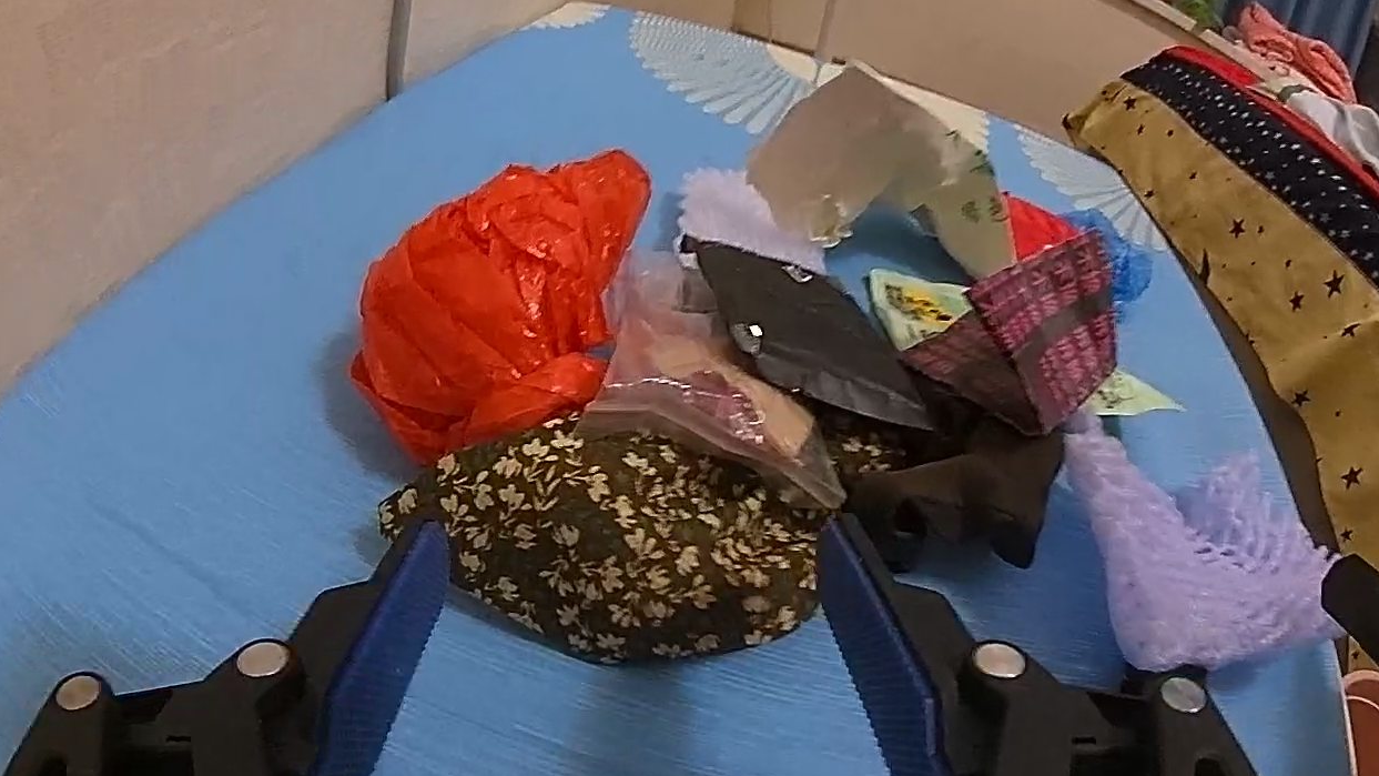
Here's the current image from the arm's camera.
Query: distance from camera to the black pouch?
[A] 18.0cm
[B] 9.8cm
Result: A
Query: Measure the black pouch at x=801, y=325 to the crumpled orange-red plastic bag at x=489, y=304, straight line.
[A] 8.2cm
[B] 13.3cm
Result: A
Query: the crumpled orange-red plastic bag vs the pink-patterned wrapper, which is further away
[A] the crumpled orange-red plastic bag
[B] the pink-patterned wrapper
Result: B
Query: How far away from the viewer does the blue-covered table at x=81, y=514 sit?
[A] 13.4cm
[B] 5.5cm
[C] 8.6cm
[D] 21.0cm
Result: A
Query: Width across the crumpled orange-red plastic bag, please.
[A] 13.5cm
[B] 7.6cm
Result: B
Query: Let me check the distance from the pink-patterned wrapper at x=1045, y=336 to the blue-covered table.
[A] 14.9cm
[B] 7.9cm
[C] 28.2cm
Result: C
